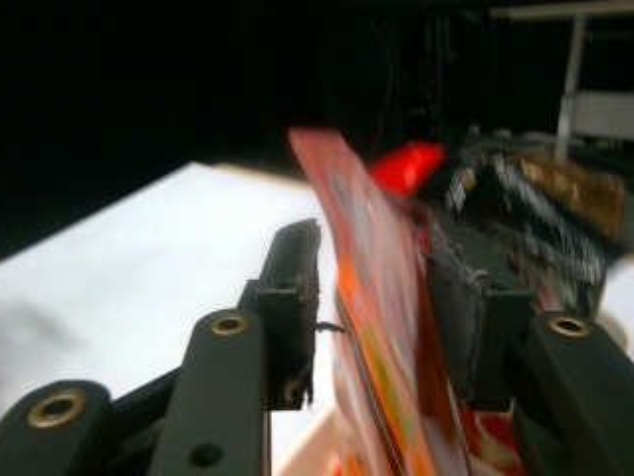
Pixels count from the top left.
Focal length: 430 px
Query: Which one's nearer, pixel [6, 121] or pixel [571, 133]? Return JSON.
Result: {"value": "pixel [6, 121]"}
Query: Need depth of pixel [209, 302] from the camera. [centimetres] Return JSON.
Result: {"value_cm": 47.7}
Query: Quick one: depth of pixel [207, 399], in centimetres? Return JSON.
Result: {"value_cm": 5.4}
Query: What depth does the camera see pixel [492, 80] at, in centimetres? Return JSON.
Result: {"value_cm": 207.8}
